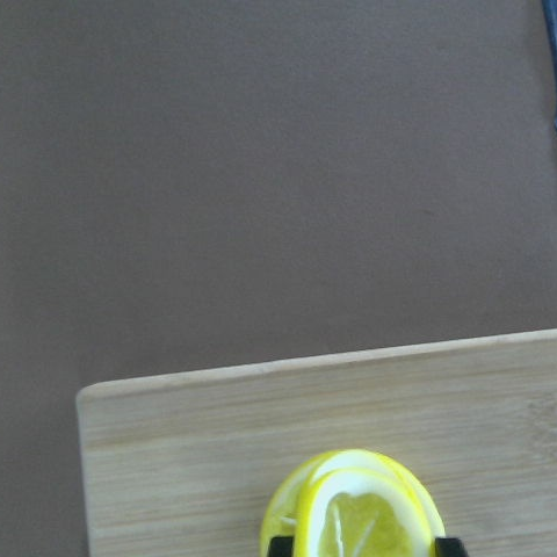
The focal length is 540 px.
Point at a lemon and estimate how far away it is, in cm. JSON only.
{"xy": [355, 516], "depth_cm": 15.0}
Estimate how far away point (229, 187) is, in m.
0.203
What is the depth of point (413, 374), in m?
0.183
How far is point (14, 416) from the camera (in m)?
0.198
